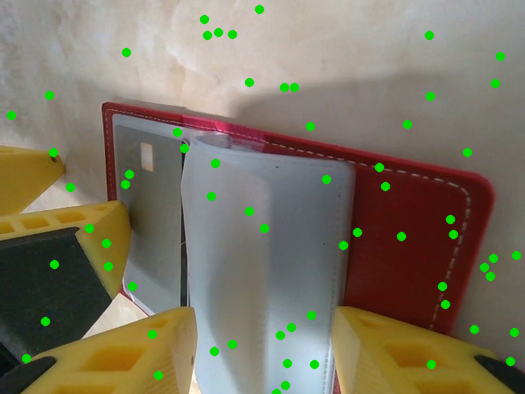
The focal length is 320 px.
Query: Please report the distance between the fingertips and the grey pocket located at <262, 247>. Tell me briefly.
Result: Estimated at 24mm.
